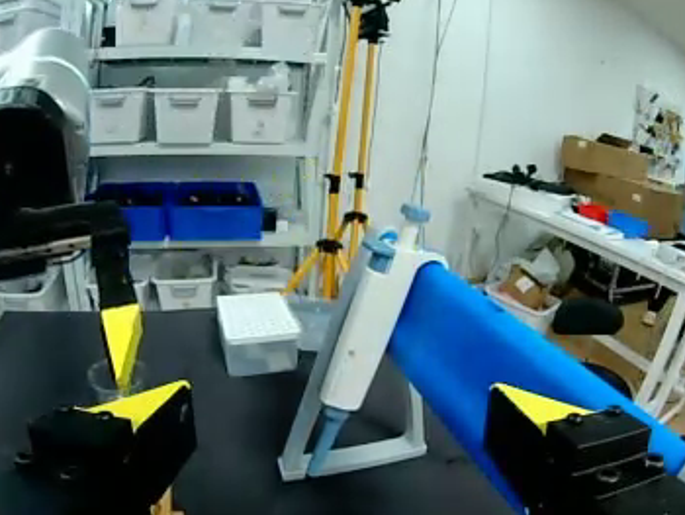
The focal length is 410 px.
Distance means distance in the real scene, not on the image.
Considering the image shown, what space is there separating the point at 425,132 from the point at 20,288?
251.8 centimetres

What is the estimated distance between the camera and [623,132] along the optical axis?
3168 mm

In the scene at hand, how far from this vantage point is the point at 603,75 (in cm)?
287.8

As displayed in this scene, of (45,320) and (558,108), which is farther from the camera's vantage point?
(558,108)

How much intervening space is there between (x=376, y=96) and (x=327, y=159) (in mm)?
779

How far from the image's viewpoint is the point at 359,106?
228.3 cm

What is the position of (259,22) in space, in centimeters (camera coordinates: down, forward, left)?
(-106.7, 164.0, 38.1)

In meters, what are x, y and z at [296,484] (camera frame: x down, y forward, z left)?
(0.236, 0.381, 0.048)

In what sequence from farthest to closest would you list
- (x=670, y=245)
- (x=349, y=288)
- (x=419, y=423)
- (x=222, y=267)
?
(x=222, y=267), (x=670, y=245), (x=419, y=423), (x=349, y=288)

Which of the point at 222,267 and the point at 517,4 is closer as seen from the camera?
the point at 222,267

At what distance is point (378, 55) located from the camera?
87.18 inches

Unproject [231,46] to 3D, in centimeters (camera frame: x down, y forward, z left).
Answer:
(-90.7, 156.9, 47.8)

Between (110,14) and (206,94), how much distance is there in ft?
3.091

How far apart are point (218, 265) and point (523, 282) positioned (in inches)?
65.24

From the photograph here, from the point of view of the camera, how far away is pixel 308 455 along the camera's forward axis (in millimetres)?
404

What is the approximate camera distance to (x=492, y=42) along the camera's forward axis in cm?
246.0

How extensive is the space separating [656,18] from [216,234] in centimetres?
437.3

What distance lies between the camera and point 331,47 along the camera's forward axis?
167.4 cm

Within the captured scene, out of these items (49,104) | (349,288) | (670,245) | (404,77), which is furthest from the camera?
(404,77)

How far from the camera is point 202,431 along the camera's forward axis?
1.428 feet

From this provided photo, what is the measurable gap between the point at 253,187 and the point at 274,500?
1940 millimetres

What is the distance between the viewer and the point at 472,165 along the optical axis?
272.1cm

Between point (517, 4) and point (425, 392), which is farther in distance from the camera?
point (517, 4)
